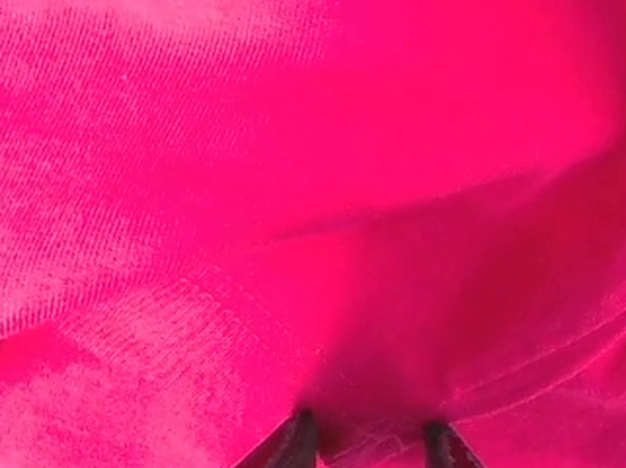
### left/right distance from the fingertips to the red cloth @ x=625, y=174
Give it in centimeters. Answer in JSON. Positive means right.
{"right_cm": 3.8}

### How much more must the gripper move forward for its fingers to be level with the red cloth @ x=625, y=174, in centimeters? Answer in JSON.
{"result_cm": 0.8}

